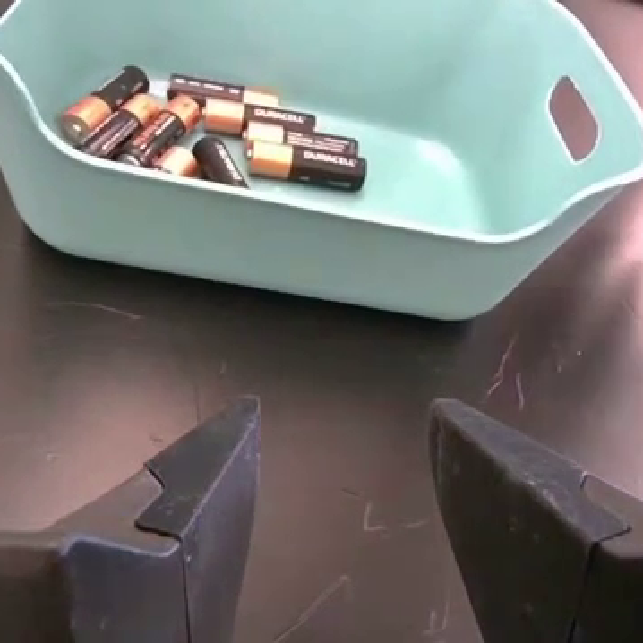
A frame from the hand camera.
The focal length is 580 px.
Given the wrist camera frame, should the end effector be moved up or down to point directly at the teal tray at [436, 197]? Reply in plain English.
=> As shown by the wrist cam, the gripper reaches the teal tray in aim by moving up.
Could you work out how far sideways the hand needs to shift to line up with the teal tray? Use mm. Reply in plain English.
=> The off-center distance of the teal tray from the gripper centerline is 57 mm right.
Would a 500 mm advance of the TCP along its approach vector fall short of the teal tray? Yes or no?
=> No.
